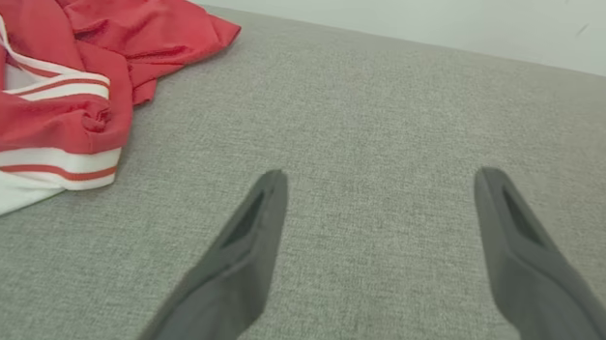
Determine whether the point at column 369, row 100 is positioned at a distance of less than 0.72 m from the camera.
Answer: yes
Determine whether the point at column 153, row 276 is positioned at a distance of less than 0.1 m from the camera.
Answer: no
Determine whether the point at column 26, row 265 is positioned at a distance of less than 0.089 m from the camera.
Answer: no
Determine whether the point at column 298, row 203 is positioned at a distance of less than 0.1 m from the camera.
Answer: no
